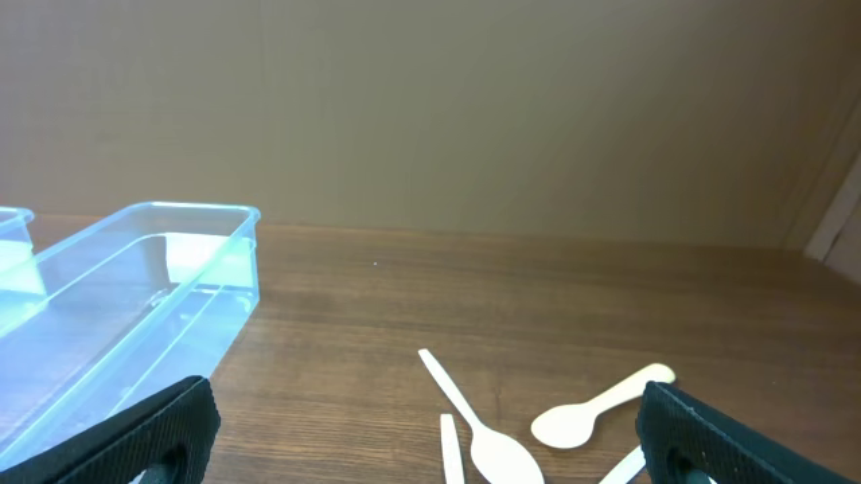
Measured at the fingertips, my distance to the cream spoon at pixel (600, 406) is 11.8 in.
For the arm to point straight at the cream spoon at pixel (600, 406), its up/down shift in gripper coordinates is 7.5 in down.
